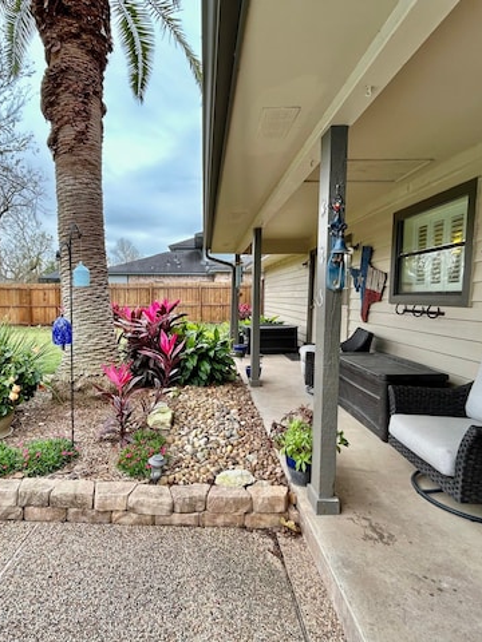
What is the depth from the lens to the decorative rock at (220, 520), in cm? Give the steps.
Edges: (201, 518), (244, 522)
Physical size across the line of sight ≈ 25.8 cm
Apparent size = √((244 - 201)² + (522 - 518)²) = 43 px
Focal length ≈ 350 px
Distance = focal length × physical size / apparent size = 350 × 25.8 / 43 = 210.0 cm
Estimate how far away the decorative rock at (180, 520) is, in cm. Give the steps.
Edges: (154, 518), (200, 520)
Physical size across the line of sight ≈ 27.7 cm
Apparent size = √((200 - 154)² + (520 - 518)²) = 46 px
Distance = focal length × physical size / apparent size = 350 × 27.7 / 46 = 210.8 cm
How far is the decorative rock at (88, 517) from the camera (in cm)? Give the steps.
Edges: (66, 515), (110, 517)
Physical size across the line of sight ≈ 27.6 cm
Apparent size = √((110 - 66)² + (517 - 515)²) = 44 px
Distance = focal length × physical size / apparent size = 350 × 27.6 / 44 = 219.5 cm
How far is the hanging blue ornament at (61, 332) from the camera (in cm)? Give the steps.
Edges: (61, 314), (61, 350)
Physical size across the line of sight ≈ 31.0 cm
Apparent size = 350 - 314 = 36 px
Distance = focal length × physical size / apparent size = 350 × 31.0 / 36 = 301.4 cm
